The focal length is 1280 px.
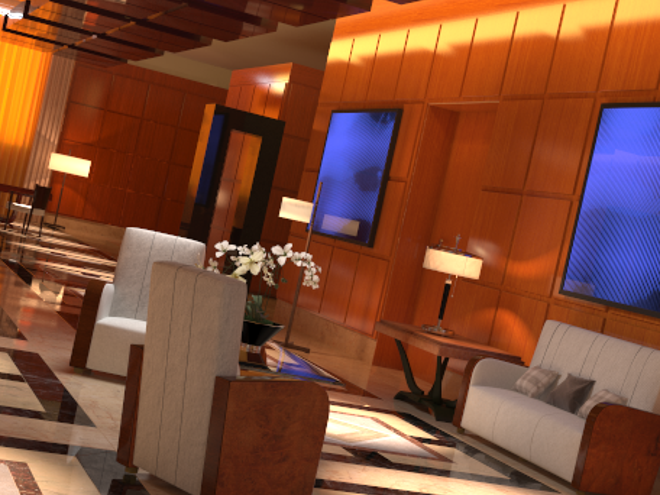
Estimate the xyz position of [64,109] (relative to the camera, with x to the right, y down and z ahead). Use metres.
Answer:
(-5.60, -2.91, 27.49)

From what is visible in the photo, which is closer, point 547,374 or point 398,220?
point 547,374

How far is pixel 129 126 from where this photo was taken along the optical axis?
28.1 metres

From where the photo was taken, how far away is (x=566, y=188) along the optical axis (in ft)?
32.2

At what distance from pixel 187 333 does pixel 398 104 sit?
8.26 m

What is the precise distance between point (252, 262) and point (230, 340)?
6.42 ft

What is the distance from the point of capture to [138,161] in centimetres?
2826

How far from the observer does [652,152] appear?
874 cm

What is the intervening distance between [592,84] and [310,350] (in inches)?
172

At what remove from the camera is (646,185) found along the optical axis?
8.72 metres

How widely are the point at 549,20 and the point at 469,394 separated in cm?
340

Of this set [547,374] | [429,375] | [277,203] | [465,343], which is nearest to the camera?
[547,374]

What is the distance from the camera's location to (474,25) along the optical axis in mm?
11951

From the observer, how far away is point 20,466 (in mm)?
5372

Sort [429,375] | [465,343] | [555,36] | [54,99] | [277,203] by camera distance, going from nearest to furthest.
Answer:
1. [465,343]
2. [555,36]
3. [429,375]
4. [277,203]
5. [54,99]

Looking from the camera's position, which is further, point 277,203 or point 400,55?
point 277,203

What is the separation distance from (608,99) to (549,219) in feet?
3.47

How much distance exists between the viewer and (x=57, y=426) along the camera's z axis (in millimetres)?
6374

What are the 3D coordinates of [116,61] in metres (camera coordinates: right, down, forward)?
(-3.75, -3.27, 22.89)

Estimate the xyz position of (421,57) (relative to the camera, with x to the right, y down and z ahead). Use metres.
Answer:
(0.93, -1.92, 12.95)

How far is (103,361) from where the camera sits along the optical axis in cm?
813

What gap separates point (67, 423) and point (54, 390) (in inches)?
36.7

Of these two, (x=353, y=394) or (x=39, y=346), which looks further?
(x=353, y=394)
